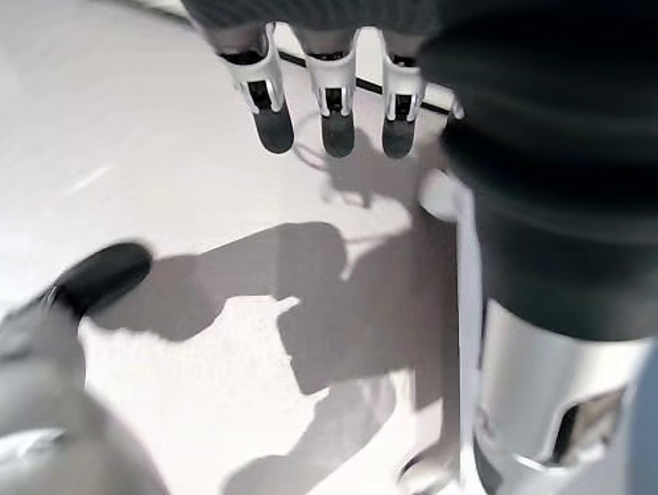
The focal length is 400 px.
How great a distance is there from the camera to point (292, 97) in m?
0.743

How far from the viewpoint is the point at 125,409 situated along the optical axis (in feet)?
2.031

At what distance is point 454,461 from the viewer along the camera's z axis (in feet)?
2.572

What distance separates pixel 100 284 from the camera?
594mm

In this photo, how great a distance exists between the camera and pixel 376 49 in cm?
67.7
